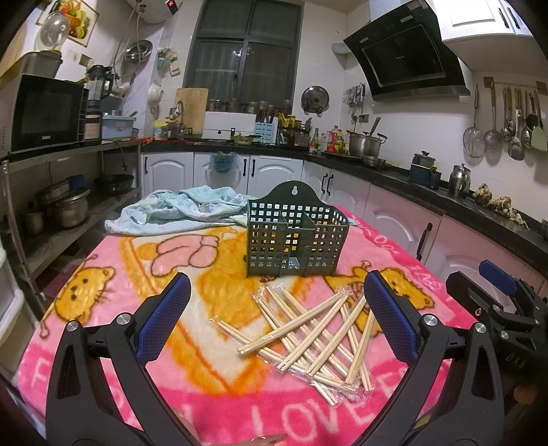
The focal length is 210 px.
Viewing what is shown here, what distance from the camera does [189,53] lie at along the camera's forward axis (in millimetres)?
1499

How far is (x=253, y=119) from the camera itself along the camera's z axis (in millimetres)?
1887

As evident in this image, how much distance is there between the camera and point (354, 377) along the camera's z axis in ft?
0.562

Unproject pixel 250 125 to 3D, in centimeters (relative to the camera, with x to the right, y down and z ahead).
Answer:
(-23.0, -89.4, 189.1)

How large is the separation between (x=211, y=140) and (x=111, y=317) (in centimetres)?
191.6

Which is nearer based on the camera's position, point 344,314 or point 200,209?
point 344,314

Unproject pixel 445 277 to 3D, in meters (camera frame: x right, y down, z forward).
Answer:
(0.492, 0.171, 0.442)

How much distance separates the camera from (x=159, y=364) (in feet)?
0.558

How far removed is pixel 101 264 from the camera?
302 mm

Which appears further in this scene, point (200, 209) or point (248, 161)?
point (248, 161)

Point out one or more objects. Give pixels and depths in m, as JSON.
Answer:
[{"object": "crumpled light blue cloth", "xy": [178, 209], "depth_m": 0.531}, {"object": "dark green perforated utensil holder", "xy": [296, 237], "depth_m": 0.365}, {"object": "pink cartoon blanket", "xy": [113, 302], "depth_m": 0.234}]

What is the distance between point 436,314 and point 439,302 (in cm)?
4.8

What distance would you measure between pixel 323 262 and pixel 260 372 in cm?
24.3

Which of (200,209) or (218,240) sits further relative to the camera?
(200,209)

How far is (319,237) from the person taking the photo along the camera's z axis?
358mm

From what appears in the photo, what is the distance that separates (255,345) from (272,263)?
16.8 cm

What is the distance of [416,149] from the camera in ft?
3.604

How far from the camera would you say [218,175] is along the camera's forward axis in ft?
4.856
